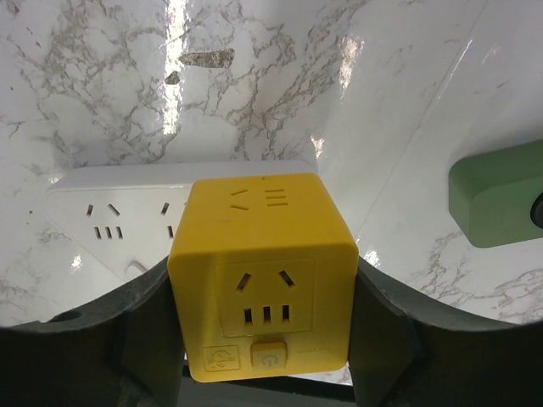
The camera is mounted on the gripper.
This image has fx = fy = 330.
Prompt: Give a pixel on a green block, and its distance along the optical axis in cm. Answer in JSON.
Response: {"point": [501, 191], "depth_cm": 16.4}

